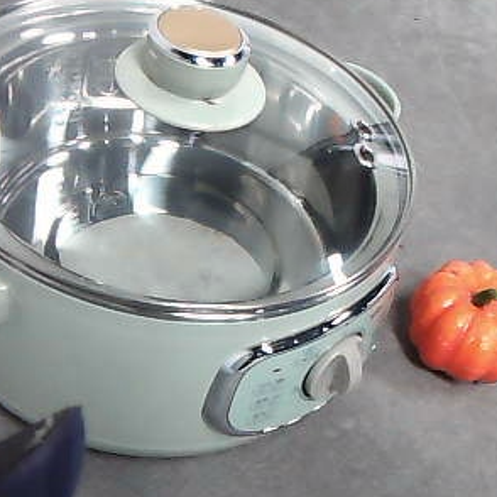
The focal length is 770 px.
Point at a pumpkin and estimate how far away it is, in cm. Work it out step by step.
Position in the image: (474, 322)
Edge pixels: (472, 262), (472, 381)
Size in the image = 381 − 262 = 119 px
True size ≈ 7.8 cm
Depth = focal length × true size ÷ size in the image = 770 × 7.8 ÷ 119 = 50.5 cm
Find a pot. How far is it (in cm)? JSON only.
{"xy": [161, 195], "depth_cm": 51.7}
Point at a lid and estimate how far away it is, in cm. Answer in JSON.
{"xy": [75, 107], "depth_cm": 44.5}
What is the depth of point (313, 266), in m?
0.474
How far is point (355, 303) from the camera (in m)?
0.369
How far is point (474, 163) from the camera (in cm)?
67.3
